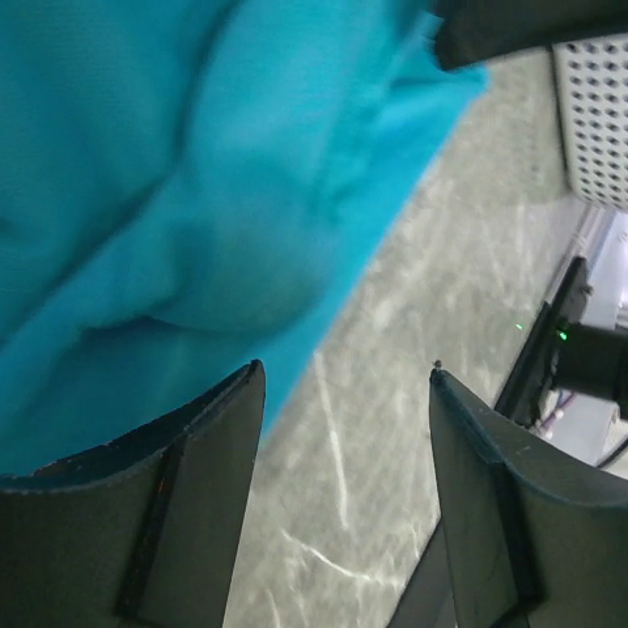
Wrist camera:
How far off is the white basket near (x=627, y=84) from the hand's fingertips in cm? 29.8
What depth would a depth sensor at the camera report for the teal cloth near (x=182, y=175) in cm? 11.6
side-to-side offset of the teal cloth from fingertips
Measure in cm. 3.6 left
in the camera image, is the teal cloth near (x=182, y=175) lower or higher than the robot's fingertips higher
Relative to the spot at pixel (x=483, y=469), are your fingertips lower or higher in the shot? higher
